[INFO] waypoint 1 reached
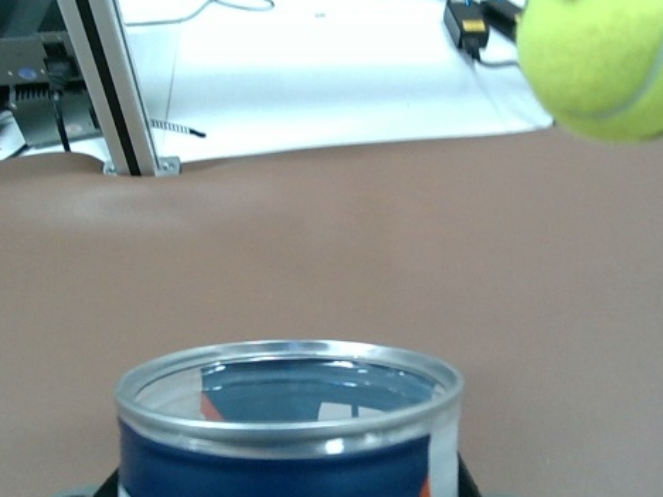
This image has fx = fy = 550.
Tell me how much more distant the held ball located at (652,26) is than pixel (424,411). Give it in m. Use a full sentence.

The distance from the camera to the held ball located at (652,26) exceeds that to pixel (424,411) by 0.023 m.

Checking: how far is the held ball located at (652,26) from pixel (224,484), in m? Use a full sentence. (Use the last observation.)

As the crow flies, the held ball located at (652,26) to pixel (224,484) is 0.142 m.

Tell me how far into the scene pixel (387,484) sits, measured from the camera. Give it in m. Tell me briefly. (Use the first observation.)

The photo places pixel (387,484) at a depth of 0.103 m.

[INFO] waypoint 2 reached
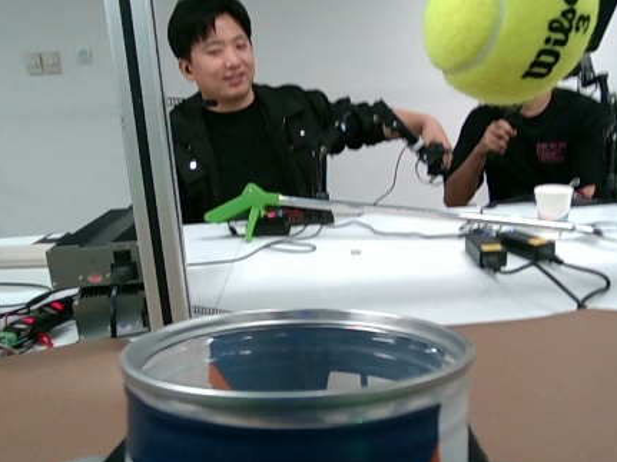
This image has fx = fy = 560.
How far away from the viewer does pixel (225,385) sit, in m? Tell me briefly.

The range from the camera to pixel (225,385) is 0.146 m.

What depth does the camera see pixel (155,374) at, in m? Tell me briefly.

Pixel (155,374) is at a depth of 0.128 m.

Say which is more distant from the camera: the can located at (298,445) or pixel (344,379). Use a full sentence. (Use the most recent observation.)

Ranking the can located at (298,445) and pixel (344,379) by depth, the farther comes out as pixel (344,379).

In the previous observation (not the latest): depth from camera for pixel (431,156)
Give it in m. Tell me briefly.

Measured from the camera, pixel (431,156) is 0.614 m away.

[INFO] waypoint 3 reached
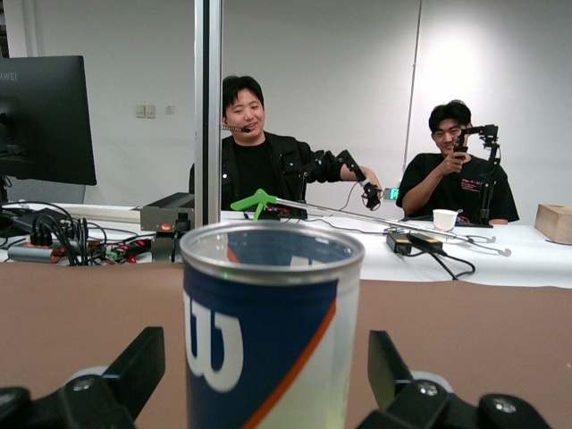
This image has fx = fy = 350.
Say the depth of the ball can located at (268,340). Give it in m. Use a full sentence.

From the viewpoint of this photo, the ball can located at (268,340) is 0.118 m away.

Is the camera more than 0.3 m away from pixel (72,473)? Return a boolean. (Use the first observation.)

true

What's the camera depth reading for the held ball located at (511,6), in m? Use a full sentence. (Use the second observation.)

The depth of the held ball located at (511,6) is 0.273 m.

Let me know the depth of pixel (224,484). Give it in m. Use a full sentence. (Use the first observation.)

From where the picture was taken, pixel (224,484) is about 0.096 m away.

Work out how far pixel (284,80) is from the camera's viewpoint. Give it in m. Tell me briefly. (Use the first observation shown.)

The scene depth at pixel (284,80) is 0.748 m.

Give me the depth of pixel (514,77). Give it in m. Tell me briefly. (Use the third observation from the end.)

The range from the camera to pixel (514,77) is 0.759 m.

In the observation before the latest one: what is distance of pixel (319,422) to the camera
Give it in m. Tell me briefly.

Along the camera's viewing axis, pixel (319,422) is 0.087 m out.

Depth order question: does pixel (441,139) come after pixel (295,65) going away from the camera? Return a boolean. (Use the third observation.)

false

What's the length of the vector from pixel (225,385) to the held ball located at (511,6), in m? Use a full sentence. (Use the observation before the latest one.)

Pixel (225,385) and the held ball located at (511,6) sit about 0.234 m from each other.

